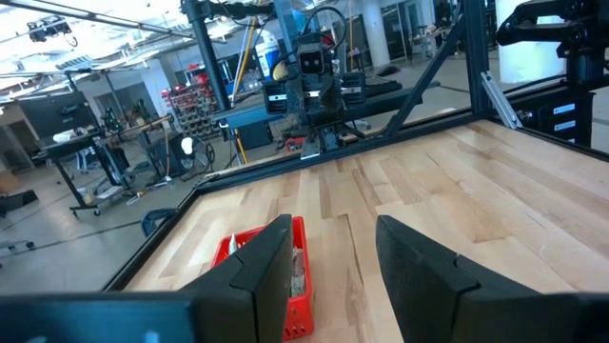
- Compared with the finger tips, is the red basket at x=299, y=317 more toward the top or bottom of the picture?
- The red basket at x=299, y=317 is nearer the bottom of the picture than the finger tips.
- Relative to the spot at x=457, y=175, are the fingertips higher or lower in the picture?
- In the picture, the fingertips appear lower than the spot at x=457, y=175.
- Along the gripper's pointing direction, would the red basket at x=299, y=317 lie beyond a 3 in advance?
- yes
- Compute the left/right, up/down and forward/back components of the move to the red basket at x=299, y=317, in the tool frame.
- Move the gripper 0.018 m left, 0.168 m down and 0.128 m forward.
